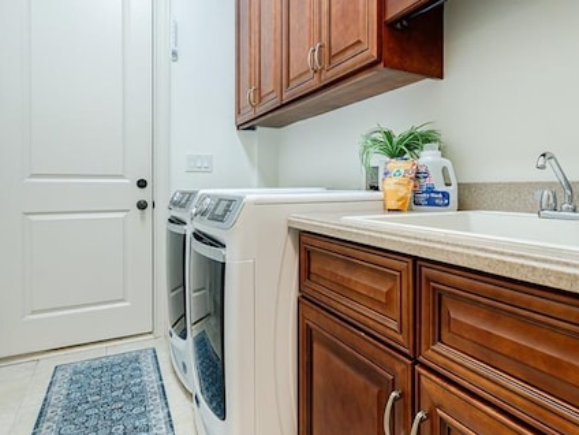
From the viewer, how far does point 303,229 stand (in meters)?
1.10

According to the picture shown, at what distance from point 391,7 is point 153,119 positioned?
1768 mm

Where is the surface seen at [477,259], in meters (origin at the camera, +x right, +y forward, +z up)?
(0.27, 0.57, -0.06)

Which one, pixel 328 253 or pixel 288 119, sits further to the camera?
pixel 288 119

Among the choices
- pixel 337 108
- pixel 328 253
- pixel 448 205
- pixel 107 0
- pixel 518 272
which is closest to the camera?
pixel 518 272

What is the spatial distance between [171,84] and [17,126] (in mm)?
841

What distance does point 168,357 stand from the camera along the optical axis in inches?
89.4

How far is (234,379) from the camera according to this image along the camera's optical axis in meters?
1.13

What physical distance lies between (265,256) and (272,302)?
0.45ft

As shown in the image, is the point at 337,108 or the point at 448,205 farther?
the point at 337,108

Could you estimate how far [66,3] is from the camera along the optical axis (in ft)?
7.52

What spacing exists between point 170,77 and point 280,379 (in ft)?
6.57

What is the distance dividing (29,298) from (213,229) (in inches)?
65.0

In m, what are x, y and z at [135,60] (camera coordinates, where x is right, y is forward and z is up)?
(-0.92, 2.44, 0.95)

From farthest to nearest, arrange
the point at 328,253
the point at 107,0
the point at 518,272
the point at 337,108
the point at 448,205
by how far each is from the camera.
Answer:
1. the point at 107,0
2. the point at 337,108
3. the point at 448,205
4. the point at 328,253
5. the point at 518,272

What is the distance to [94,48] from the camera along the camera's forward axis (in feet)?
7.74

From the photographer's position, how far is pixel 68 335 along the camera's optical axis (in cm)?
240

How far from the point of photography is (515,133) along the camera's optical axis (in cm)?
111

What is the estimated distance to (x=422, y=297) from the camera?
0.70m

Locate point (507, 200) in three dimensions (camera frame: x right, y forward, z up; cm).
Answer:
(65, 113, 5)

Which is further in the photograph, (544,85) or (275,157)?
(275,157)

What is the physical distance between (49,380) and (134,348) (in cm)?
44

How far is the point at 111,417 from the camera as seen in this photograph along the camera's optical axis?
169cm
